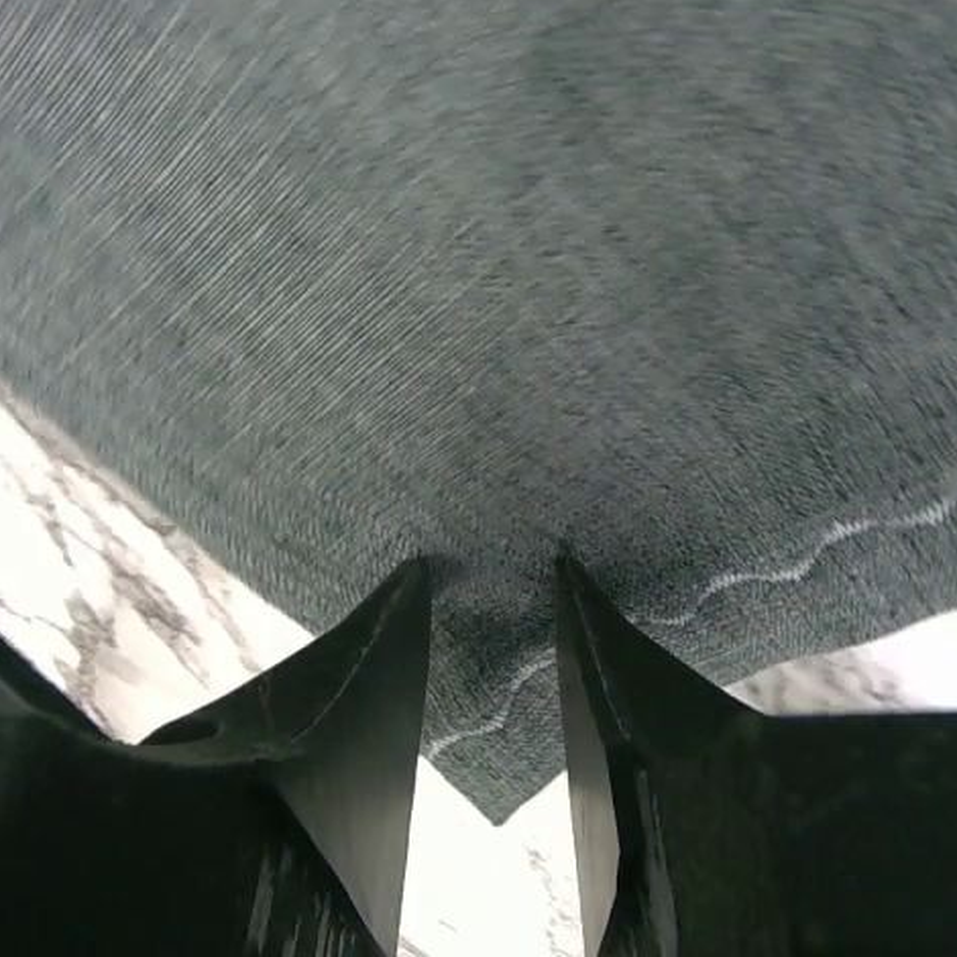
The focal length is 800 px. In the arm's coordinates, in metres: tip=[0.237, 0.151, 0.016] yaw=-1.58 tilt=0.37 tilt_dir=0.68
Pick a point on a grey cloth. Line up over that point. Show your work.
Grey cloth: at (752, 290)
Where the gripper would land: (493, 575)
Error right in the image ≈ 0.038 m
Error up in the image ≈ 0.058 m
Image right, in the arm's axes = (cos(yaw), sin(yaw)) = (cos(-1.58), sin(-1.58)) = (-0.009, -1.000)
Image up, in the arm's axes = (-sin(yaw), cos(yaw)) = (1.000, -0.009)
Move = error right × image right + error up × image up = 0.038 × (-0.009, -1.000) + 0.058 × (1.000, -0.009) = (0.058, -0.039) m
Goal = tip + move = (0.237, 0.151) + (0.058, -0.039) = (0.295, 0.112) m
Distance to move = √(0.058² + (-0.039)²) = 0.070 m
Lined up to begin with (within 0.02 m)? 0.070 ≥ 0.02, so no
